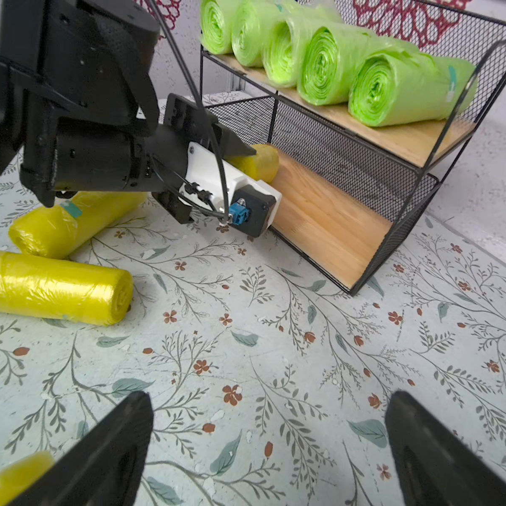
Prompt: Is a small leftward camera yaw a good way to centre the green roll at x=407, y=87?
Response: no

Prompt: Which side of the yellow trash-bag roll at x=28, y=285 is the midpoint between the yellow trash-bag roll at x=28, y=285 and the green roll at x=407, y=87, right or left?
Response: right

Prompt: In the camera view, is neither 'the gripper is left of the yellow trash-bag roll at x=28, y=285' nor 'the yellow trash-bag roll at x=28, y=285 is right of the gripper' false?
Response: no

